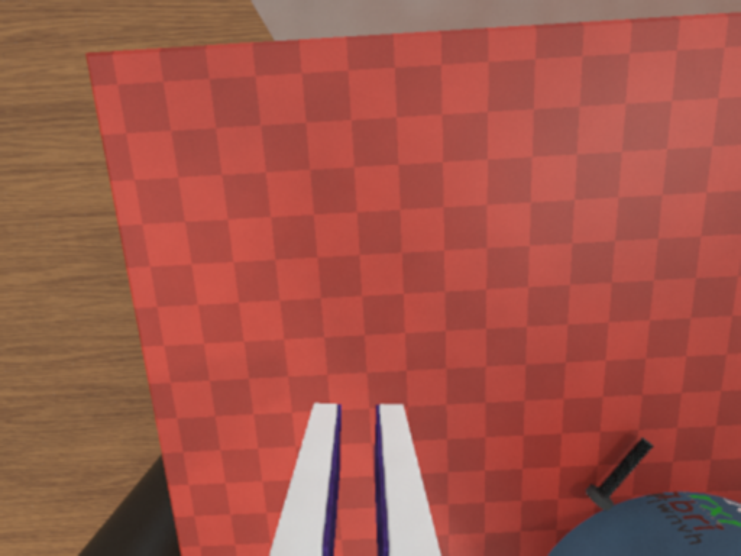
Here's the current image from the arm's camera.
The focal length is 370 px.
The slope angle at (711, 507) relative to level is 89°.
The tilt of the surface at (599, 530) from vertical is 1°.
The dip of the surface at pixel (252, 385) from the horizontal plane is 0°.
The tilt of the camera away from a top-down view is 12°.
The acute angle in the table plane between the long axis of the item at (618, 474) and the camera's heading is 32°.
